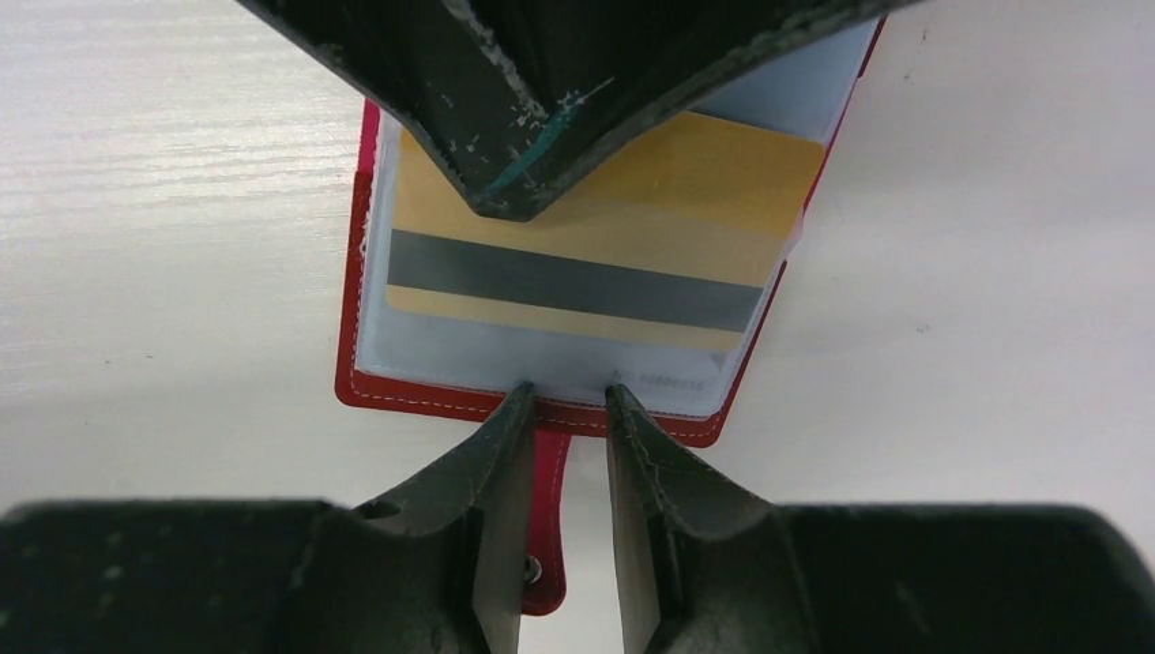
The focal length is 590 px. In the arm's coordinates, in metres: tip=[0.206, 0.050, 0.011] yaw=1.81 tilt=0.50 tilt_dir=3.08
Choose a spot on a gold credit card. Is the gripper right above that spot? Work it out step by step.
Gold credit card: pixel (643, 262)
Going straight down, the gripper lands at: (568, 394)
Gap right in the picture ≈ 0.017 m
Gap up in the picture ≈ 0.036 m
Picture right, in the arm's axes = (cos(yaw), sin(yaw)) = (cos(1.81), sin(1.81)) = (-0.237, 0.972)
Picture up, in the arm's axes = (-sin(yaw), cos(yaw)) = (-0.972, -0.237)
Move = gap right × picture right + gap up × picture up = 0.017 × (-0.237, 0.972) + 0.036 × (-0.972, -0.237) = (-0.039, 0.008) m
Target = tip + move = (0.206, 0.050) + (-0.039, 0.008) = (0.167, 0.058) m
Length of the move = √((-0.039)² + 0.008²) = 0.040 m
Lined up (within 0.02 m)? 0.040 ≥ 0.02, so no
